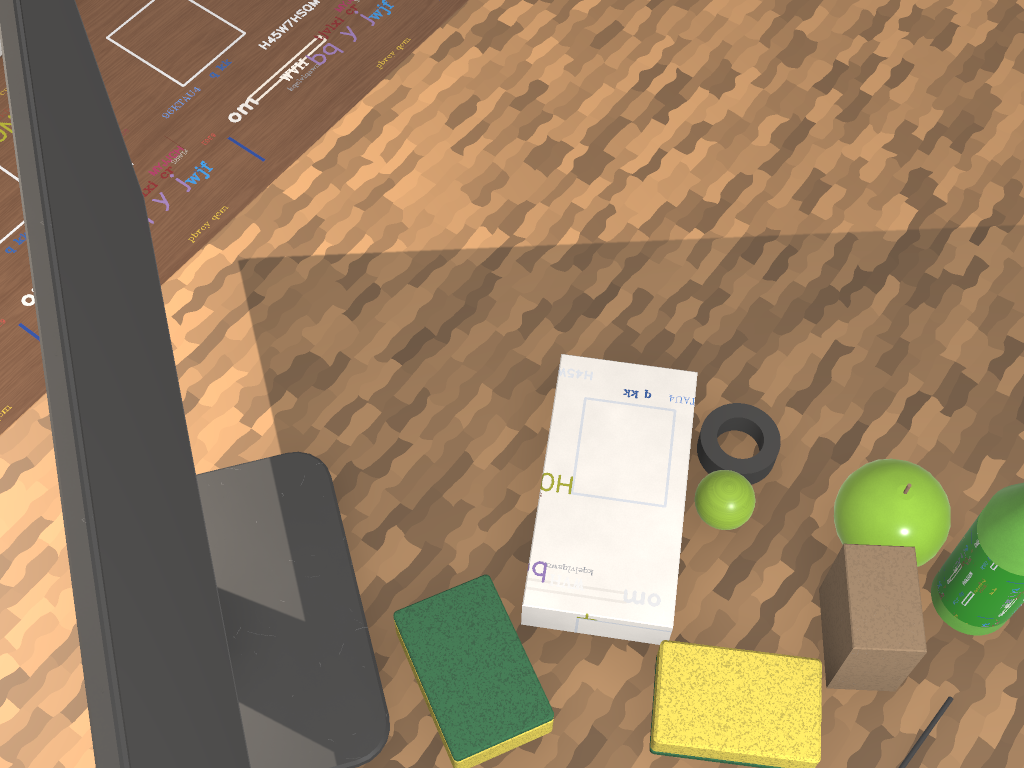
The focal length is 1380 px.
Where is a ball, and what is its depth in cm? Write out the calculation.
Position in the image: (724, 500)
Edge pixels: (695, 500), (754, 500)
Span in the image = 754 − 695 = 59 px
Actual span ≈ 3.8 cm
Distance = focal length × actual span ÷ span in the image = 1380 × 3.8 ÷ 59 = 88.9 cm
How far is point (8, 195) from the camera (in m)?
1.873
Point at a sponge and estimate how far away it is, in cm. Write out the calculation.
Position in the image: (473, 672)
Edge pixels: (441, 593), (507, 750)
Span in the image = √((507 − 441)² + (750 − 593)²) = 170 px
Actual span ≈ 10.4 cm
Distance = focal length × actual span ÷ span in the image = 1380 × 10.4 ÷ 170 = 84.4 cm
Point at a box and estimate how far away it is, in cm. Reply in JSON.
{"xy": [871, 617], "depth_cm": 81.5}
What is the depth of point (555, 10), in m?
1.164
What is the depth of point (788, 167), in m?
1.082
